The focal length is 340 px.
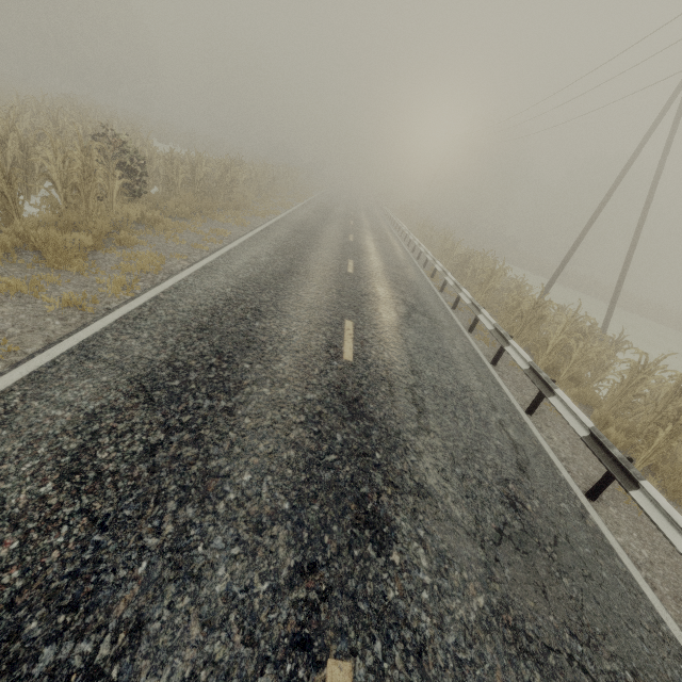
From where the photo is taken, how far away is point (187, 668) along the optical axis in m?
2.03

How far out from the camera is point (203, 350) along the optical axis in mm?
4918

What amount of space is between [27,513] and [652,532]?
7475 mm

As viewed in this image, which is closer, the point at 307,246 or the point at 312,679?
the point at 312,679

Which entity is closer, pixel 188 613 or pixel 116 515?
pixel 188 613

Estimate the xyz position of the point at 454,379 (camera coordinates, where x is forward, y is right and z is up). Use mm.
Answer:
(6762, 2250, -771)

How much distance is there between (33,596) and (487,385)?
23.4ft

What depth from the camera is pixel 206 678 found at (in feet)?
6.61

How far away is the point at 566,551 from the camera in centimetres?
385

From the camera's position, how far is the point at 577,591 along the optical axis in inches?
135

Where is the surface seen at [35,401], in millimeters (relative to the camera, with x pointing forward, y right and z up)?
(3371, -3018, -595)

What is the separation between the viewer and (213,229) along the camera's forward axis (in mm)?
11359

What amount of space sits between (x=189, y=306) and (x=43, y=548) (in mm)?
4203

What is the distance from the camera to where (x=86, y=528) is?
8.25 feet

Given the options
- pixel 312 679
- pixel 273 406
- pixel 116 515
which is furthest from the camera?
pixel 273 406

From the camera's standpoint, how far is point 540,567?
352 cm

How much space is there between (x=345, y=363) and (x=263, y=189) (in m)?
21.6

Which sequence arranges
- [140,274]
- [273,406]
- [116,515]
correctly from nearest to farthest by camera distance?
[116,515] → [273,406] → [140,274]

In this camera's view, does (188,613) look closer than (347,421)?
Yes

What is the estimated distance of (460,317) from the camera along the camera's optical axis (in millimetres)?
11812

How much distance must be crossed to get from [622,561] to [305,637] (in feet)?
13.3

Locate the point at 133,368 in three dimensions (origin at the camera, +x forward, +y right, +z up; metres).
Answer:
(4.17, -2.54, -0.33)
